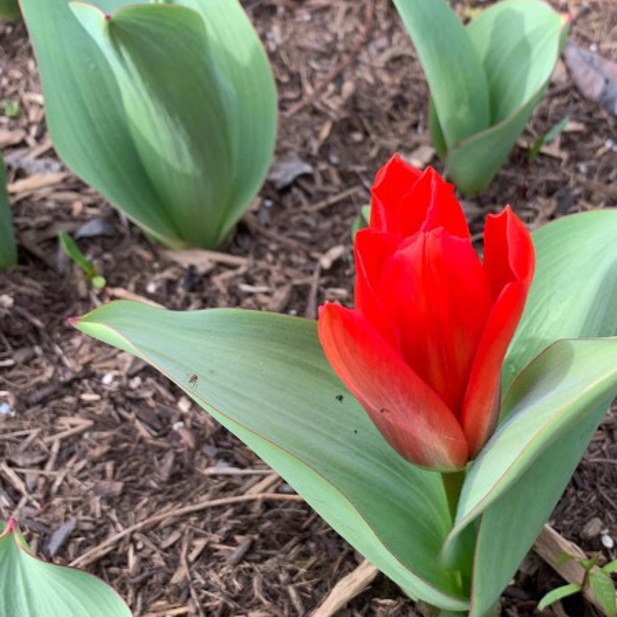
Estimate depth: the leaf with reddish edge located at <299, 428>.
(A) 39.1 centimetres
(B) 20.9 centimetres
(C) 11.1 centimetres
A
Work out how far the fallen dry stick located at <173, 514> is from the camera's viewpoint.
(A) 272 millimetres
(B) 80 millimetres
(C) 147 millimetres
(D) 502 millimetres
D
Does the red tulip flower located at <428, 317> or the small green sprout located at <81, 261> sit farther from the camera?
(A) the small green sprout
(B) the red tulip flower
A
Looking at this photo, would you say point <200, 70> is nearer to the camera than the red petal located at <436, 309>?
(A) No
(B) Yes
A
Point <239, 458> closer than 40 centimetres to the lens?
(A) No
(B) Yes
A
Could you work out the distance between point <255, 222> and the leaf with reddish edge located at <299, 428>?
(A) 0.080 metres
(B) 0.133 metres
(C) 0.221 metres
C
